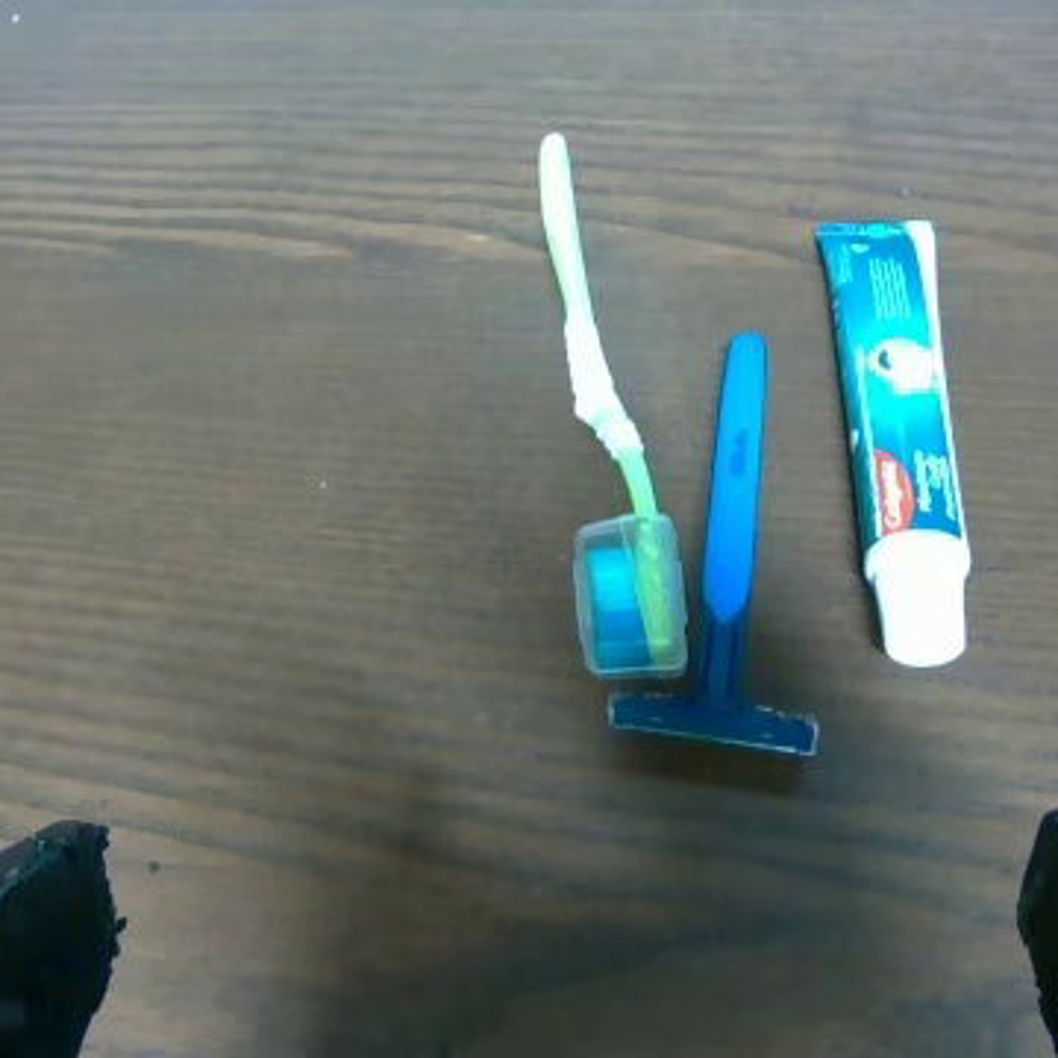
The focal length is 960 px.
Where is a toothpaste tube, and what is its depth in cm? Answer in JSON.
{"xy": [877, 251], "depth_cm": 25.7}
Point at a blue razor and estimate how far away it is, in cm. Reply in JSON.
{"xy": [706, 715], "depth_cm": 19.5}
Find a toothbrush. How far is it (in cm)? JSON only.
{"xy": [595, 398], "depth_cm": 25.1}
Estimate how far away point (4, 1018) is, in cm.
8.1
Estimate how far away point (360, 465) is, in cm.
24.7
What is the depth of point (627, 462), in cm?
23.9
